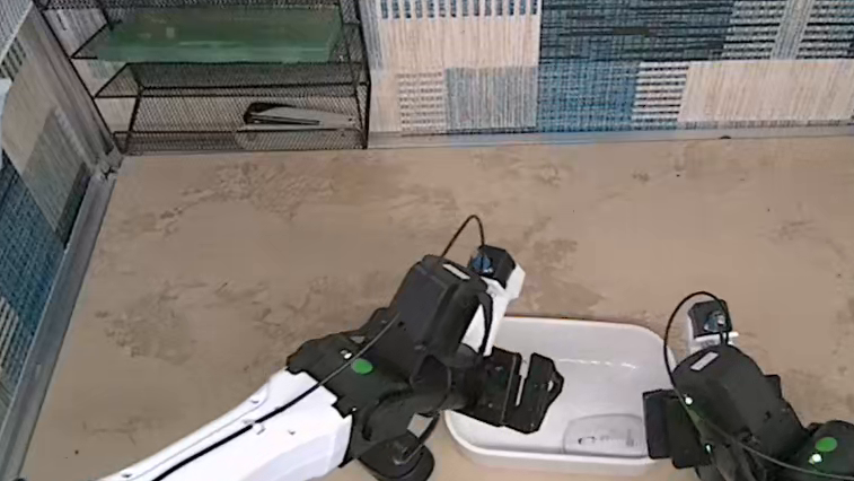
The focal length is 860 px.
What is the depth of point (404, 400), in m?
0.606
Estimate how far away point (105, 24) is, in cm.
106.6
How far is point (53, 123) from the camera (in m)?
1.152
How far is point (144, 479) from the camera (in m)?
0.479
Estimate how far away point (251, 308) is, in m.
1.052
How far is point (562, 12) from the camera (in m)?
1.116
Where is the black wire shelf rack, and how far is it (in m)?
(212, 16), 1.093 m
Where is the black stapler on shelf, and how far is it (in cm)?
(257, 110), 112.7 cm
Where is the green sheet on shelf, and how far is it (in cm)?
(130, 35), 101.3 cm
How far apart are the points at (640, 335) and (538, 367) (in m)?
0.245
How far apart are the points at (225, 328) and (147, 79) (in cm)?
37.5
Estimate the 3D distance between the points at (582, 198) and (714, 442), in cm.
53.8
